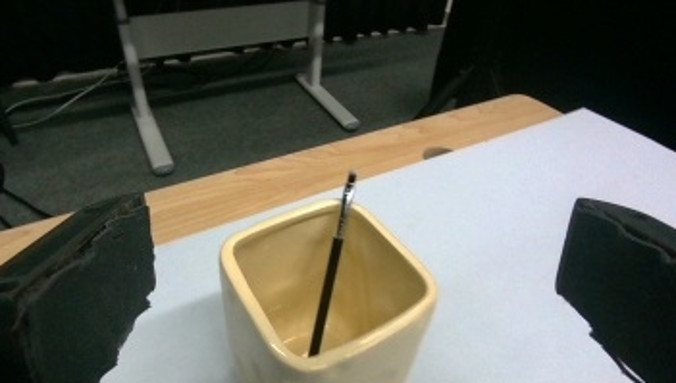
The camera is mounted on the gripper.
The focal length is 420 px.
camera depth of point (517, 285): 34.0 centimeters.
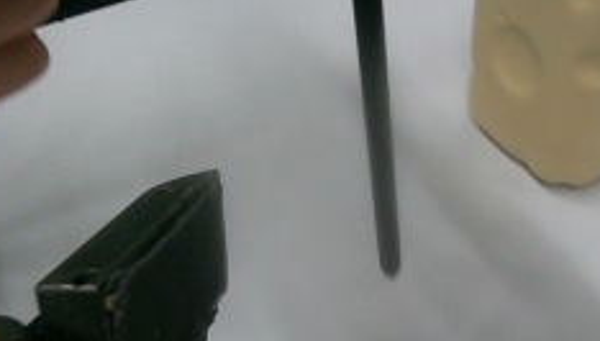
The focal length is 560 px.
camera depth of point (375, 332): 22.6 centimeters.
